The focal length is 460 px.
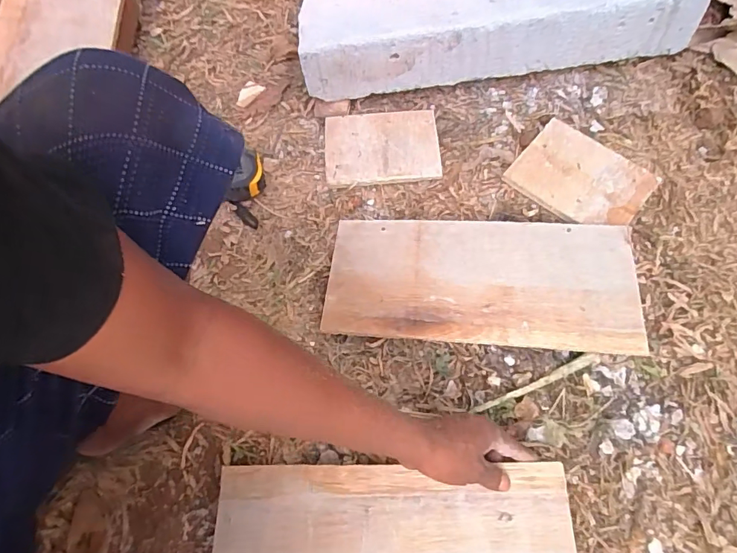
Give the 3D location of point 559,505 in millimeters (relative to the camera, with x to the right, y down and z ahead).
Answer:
(194, 232, 469)

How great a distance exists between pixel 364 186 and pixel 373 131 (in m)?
0.10

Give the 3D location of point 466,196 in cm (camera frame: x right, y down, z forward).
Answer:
(14.9, -12.2, 70.5)

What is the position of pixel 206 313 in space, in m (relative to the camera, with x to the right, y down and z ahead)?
(-0.110, 0.025, 0.314)

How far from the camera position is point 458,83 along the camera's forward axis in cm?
79.7

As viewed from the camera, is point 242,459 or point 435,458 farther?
point 242,459

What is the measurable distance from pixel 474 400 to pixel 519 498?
0.407 feet

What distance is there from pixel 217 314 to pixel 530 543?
0.38m

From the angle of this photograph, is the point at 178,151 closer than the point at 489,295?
Yes

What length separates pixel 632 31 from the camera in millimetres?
712

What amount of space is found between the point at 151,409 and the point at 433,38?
644 millimetres

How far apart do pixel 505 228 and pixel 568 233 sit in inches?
3.33

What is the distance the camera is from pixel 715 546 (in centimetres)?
49.2

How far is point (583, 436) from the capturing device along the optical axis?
1.791ft

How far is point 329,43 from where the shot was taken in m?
0.71

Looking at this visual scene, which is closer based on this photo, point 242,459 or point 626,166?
point 242,459

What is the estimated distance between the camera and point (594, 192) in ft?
2.22

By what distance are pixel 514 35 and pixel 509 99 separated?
4.35 inches

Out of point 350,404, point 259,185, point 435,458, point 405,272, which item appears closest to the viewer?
point 350,404

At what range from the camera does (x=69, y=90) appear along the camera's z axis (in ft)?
0.86

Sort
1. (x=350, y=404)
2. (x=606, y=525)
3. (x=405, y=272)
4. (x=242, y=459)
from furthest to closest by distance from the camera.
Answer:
(x=405, y=272) > (x=242, y=459) > (x=606, y=525) > (x=350, y=404)

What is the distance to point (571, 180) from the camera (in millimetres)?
688

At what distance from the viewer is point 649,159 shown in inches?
27.74
